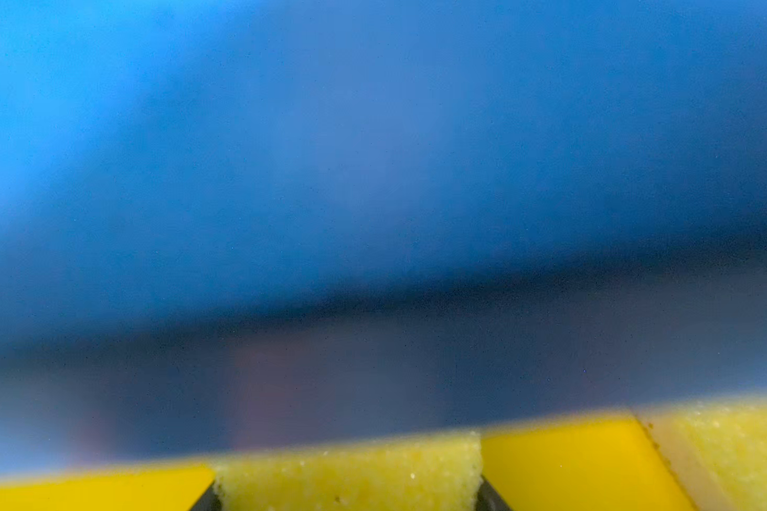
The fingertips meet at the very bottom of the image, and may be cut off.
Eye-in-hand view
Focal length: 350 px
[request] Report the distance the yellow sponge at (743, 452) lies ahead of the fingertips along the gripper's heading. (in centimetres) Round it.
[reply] 1 cm
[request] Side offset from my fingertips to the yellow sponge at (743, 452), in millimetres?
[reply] 116 mm right
